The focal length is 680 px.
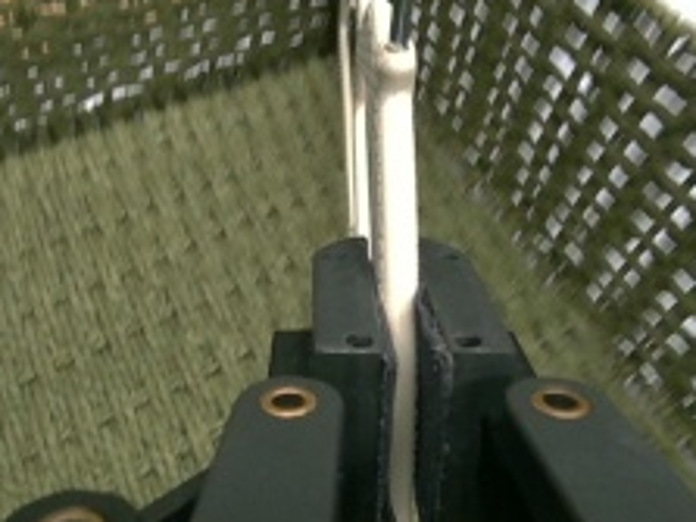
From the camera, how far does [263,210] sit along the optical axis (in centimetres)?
27.8

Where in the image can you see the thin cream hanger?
(394, 148)

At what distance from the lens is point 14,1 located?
0.792 feet

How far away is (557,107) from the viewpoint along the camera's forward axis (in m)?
0.234

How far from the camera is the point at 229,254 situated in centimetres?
26.5

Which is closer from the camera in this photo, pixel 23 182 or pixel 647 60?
pixel 647 60

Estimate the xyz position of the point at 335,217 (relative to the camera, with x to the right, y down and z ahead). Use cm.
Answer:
(-0.5, -1.8, 28.0)

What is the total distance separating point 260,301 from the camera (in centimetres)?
25.5

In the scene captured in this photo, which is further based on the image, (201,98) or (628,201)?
(201,98)

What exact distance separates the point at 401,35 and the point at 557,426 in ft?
0.178

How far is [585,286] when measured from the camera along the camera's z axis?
255 mm

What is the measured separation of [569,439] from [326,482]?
0.082 feet

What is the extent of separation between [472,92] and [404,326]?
0.202 metres

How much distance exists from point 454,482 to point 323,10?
0.280 meters

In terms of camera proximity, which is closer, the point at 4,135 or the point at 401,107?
the point at 401,107

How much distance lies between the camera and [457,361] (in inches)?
3.13

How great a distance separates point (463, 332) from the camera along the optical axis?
0.083 m

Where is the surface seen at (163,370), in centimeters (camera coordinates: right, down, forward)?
(-6.5, 3.9, 23.7)
